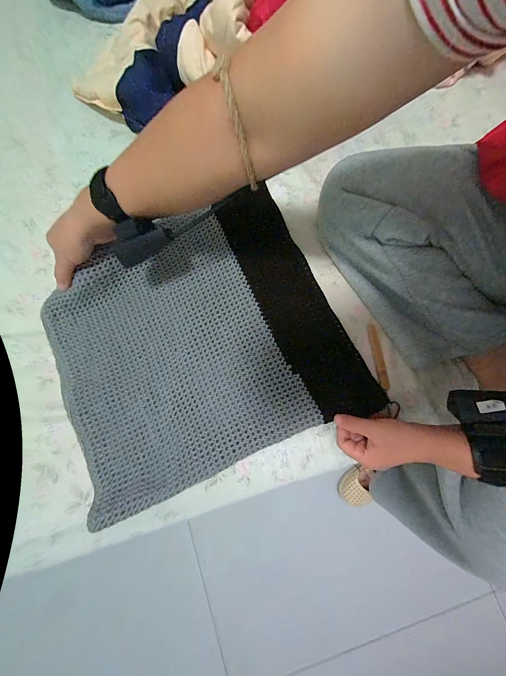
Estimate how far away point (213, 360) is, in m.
0.340
